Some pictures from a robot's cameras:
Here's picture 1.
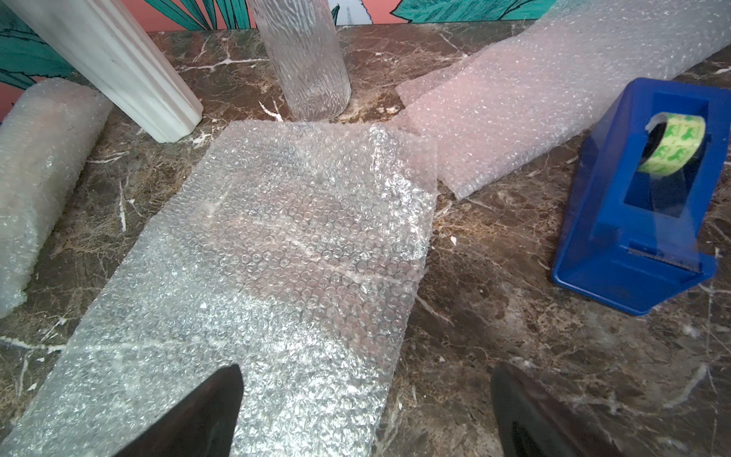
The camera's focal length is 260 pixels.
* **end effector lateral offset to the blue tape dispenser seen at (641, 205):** Right 7.7 inches.
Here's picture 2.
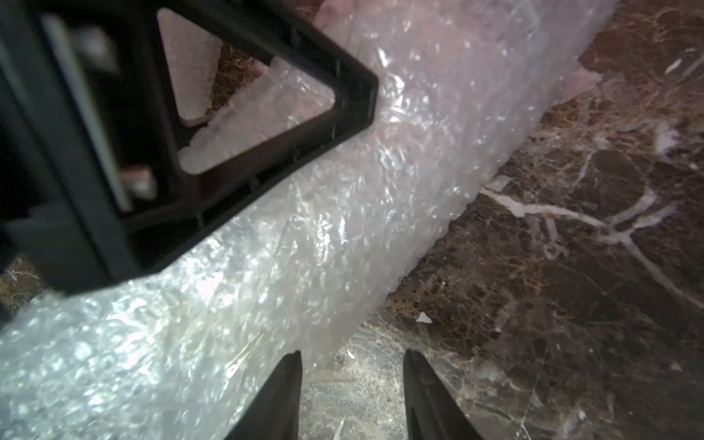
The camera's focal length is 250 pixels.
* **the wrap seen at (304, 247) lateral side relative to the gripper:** Left.
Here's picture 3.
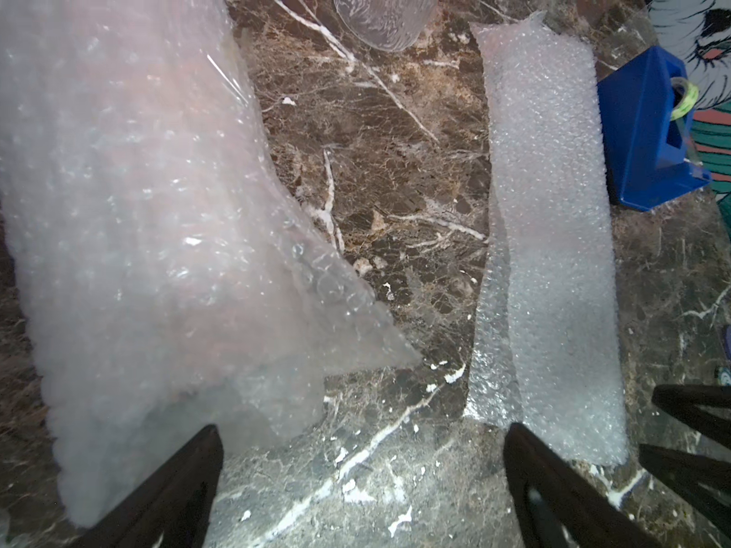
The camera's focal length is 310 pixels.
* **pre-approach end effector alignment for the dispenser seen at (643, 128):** Right 12.1 inches, then up 2.5 inches.
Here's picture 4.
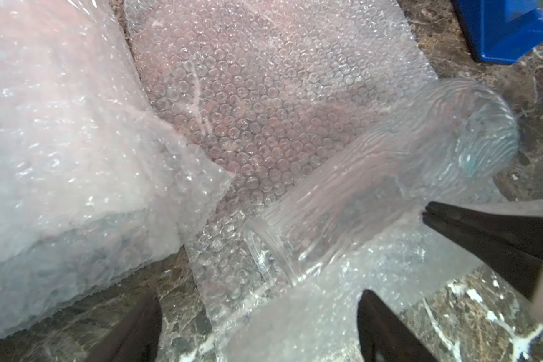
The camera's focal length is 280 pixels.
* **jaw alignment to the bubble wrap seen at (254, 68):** Left 0.1 inches, then up 1.3 inches.
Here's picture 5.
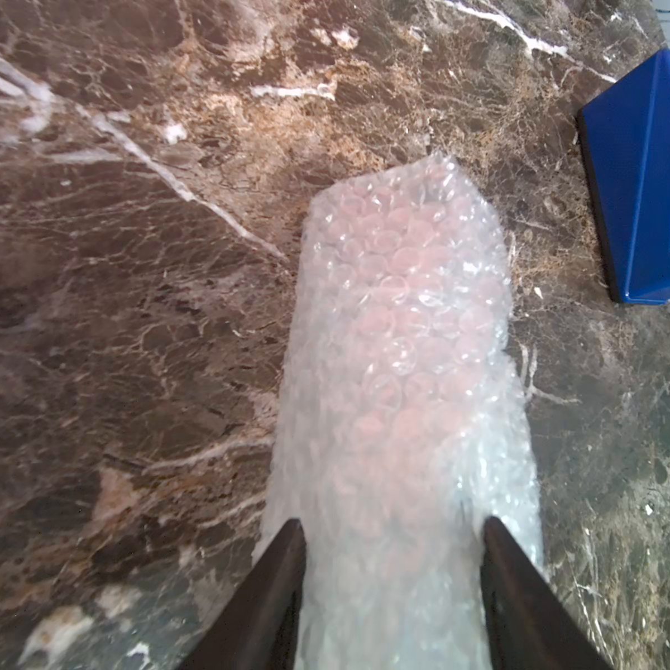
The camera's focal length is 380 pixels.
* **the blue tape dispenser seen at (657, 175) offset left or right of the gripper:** Right 7.0 inches.
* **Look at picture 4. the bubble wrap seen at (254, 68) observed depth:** 10.2 inches.
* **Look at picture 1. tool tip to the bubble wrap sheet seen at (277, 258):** 7.1 inches.
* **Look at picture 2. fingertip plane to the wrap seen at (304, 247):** 0.3 inches.
